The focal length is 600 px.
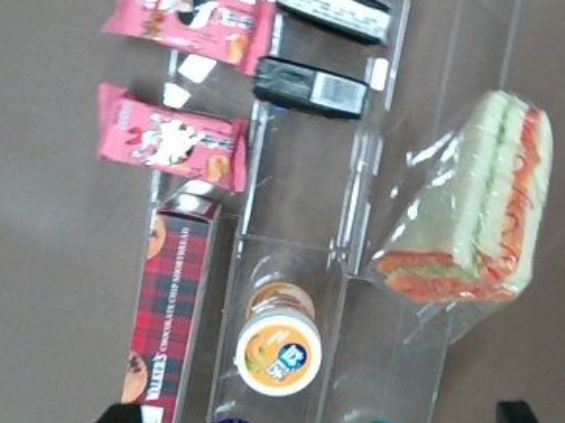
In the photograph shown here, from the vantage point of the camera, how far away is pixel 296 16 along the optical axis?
378 mm

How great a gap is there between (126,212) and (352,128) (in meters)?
0.211

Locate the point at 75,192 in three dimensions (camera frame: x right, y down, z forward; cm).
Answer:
(-17.7, -1.7, 54.7)

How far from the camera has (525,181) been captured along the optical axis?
0.327 meters

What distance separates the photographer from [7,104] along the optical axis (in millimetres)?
537

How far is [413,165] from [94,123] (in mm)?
278

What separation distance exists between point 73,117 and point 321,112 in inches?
9.84

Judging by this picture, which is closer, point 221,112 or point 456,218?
point 456,218

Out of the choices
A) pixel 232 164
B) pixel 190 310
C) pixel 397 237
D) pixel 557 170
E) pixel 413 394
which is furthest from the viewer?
pixel 413 394

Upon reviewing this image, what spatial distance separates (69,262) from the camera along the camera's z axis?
1.835 feet

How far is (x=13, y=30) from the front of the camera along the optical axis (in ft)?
1.723

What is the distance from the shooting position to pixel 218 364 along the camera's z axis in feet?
1.768

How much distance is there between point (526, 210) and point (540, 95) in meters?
0.246

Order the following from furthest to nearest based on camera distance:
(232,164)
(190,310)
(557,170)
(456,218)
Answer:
(557,170) → (232,164) → (190,310) → (456,218)

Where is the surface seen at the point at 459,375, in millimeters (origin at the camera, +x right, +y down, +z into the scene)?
(171, 159, 564)

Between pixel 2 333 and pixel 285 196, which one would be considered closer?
pixel 285 196

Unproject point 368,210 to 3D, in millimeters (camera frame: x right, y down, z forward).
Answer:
(77, -1, 534)

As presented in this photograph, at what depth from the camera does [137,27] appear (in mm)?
454

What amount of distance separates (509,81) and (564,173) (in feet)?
0.328

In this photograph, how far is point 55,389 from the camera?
0.582 m

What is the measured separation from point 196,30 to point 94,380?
0.334 meters

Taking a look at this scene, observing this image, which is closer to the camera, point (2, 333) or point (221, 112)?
point (221, 112)

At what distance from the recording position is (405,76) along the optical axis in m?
0.516
